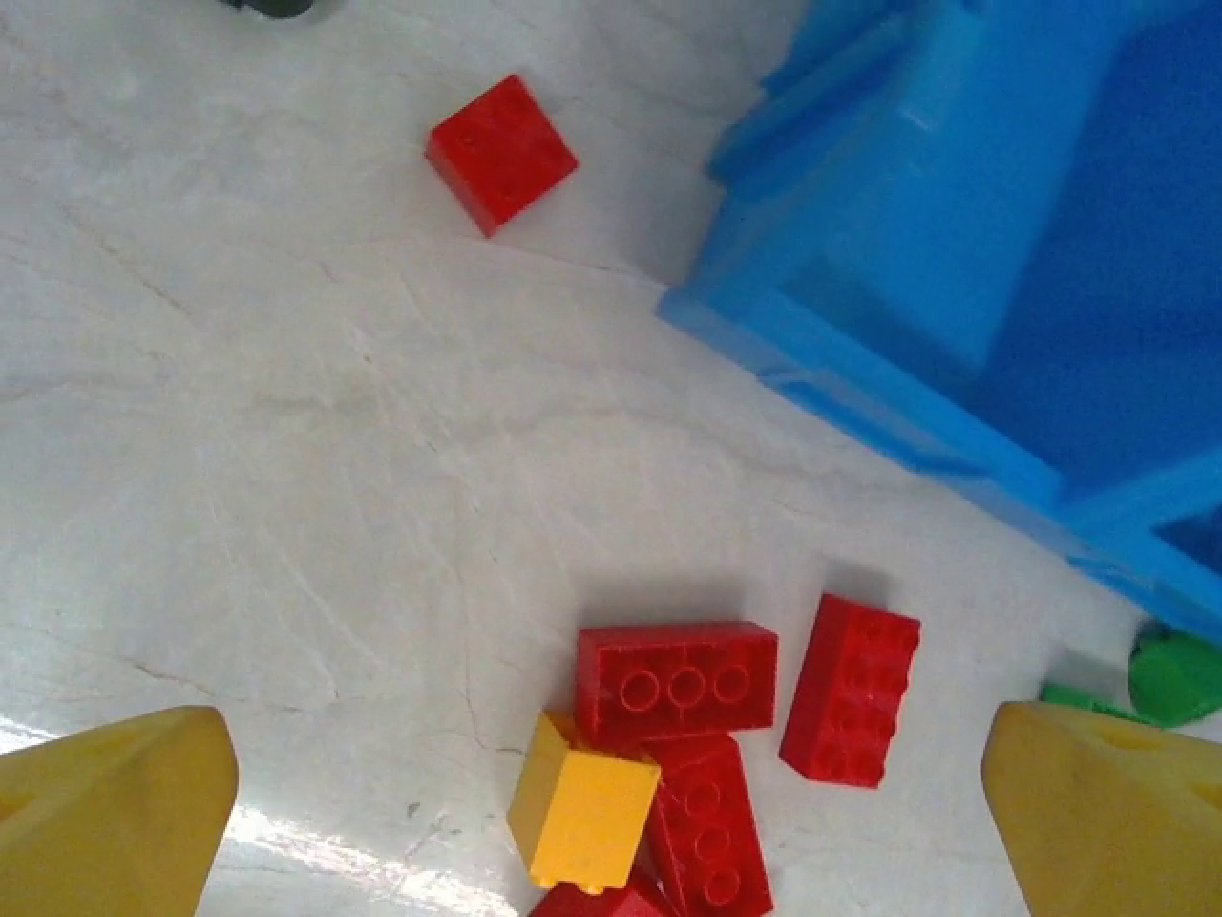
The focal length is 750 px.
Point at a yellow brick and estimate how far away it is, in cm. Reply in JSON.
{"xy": [579, 810], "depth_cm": 21.9}
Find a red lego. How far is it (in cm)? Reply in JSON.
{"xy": [499, 151], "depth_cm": 21.4}
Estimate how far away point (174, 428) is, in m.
0.207
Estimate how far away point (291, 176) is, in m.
0.213
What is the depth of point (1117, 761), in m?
0.072
